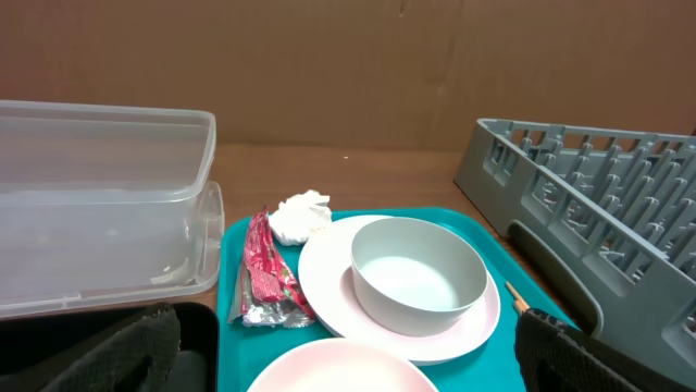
The forward distance from the fingertips along the tool axis to the bowl at (419, 268) is 223 millimetres.
Lining my fingers up with the bowl at (419, 268) takes a sideways move of 72 millimetres to the right.
